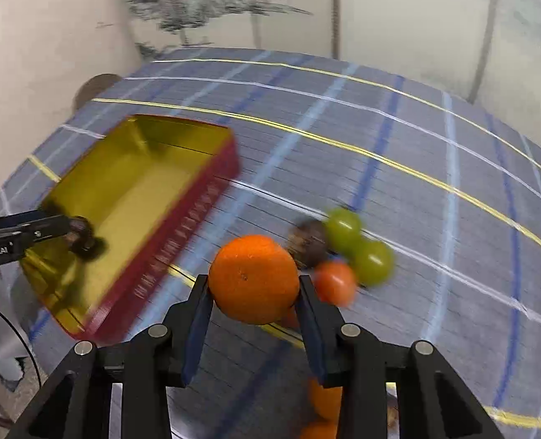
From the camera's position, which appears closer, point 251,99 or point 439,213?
point 439,213

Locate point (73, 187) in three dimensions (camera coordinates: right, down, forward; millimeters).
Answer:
(-243, -40, 245)

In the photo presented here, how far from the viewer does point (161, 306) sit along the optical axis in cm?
18.8

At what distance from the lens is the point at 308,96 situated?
0.365 m

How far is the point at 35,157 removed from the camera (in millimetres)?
363

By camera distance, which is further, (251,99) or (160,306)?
(251,99)

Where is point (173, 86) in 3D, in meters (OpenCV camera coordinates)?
(-0.192, -0.270, 0.438)

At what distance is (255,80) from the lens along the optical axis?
1.355 ft

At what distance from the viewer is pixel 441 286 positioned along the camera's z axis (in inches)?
7.10

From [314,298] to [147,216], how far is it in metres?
0.208

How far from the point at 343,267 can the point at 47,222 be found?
0.776ft

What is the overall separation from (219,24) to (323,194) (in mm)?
1261

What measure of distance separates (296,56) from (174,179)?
0.427 meters

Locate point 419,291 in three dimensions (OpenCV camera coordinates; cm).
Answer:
(12.5, 5.9, 18.1)

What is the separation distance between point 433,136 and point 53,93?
184.6cm

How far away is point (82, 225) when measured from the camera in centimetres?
21.1

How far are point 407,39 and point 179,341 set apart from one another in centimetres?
89.6

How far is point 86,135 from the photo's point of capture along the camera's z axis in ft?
1.216

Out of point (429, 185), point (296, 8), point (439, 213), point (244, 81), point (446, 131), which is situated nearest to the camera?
point (439, 213)

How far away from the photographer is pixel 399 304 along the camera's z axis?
177mm

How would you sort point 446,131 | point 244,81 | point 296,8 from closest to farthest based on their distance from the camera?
point 446,131
point 244,81
point 296,8

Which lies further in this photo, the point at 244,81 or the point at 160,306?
the point at 244,81

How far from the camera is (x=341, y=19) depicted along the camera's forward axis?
0.614m
